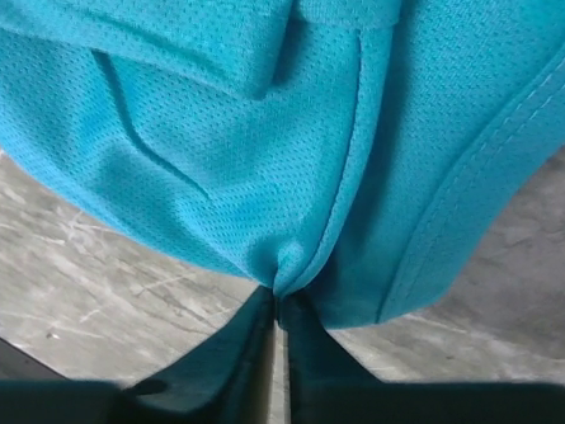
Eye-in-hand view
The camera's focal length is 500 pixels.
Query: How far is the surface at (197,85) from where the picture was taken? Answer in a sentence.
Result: The surface at (197,85) sits 10.9 centimetres from the camera.
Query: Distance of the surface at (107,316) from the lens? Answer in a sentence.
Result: The distance from the camera to the surface at (107,316) is 25.2 centimetres.
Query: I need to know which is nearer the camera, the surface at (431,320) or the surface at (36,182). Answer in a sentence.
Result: Of the surface at (431,320) and the surface at (36,182), nearest the camera position is the surface at (431,320).
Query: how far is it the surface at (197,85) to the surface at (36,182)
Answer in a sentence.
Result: Going straight from the surface at (197,85) to the surface at (36,182) covers 11.2 centimetres.
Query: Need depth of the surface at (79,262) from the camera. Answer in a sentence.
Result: The surface at (79,262) sits 22.3 centimetres from the camera.
